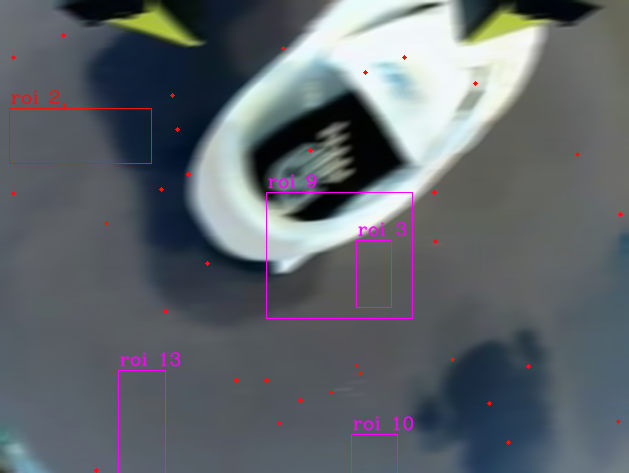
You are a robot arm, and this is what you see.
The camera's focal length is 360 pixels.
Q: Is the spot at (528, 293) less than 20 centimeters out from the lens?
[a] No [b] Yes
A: [a]
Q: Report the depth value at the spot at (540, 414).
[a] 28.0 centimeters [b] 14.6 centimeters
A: [a]
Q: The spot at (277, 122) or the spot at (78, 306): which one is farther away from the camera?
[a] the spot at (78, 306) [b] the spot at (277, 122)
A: [a]
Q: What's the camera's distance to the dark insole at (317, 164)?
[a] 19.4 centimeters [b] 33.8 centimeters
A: [a]
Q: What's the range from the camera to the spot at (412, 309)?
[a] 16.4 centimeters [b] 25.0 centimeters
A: [b]
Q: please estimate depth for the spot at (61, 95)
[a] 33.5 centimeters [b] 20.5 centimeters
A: [b]
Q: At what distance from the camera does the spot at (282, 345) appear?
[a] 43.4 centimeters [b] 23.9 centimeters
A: [b]
